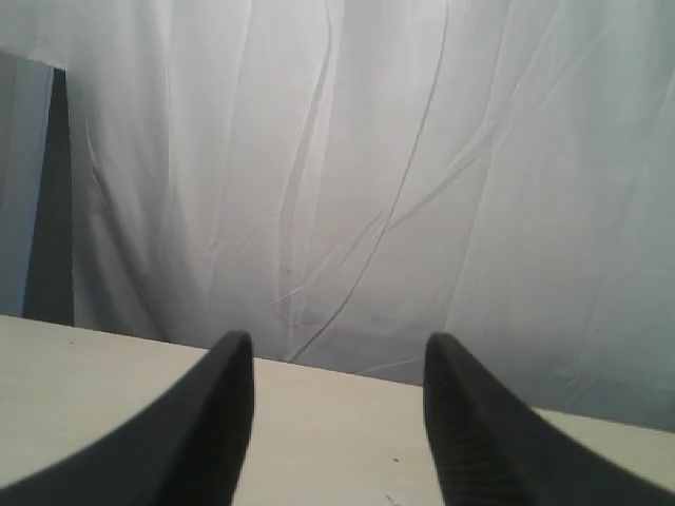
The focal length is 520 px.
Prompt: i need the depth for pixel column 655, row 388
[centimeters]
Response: 90.8 cm

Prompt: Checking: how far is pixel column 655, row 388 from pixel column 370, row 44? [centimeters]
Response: 75.6 cm

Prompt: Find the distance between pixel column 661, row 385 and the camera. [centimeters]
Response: 90.7 cm

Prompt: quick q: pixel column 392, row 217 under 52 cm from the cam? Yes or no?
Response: no

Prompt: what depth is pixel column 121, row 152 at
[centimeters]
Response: 76.8 cm

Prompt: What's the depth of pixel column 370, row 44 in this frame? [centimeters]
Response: 75.2 cm

